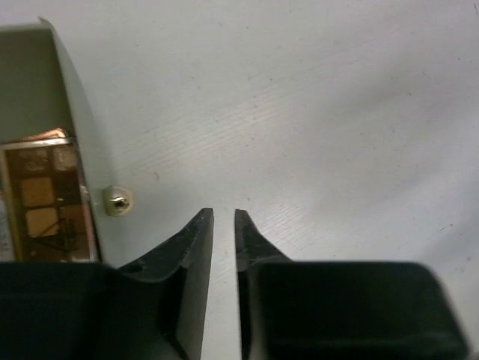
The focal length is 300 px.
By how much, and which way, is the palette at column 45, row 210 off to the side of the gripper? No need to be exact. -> left: 12 cm
